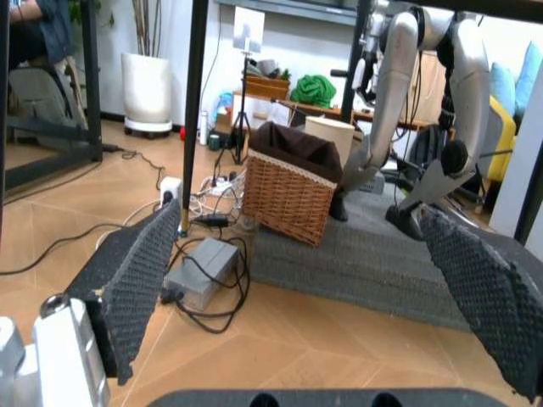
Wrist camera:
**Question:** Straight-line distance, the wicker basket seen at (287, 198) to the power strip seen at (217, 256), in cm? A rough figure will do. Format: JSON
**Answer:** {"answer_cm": 28}

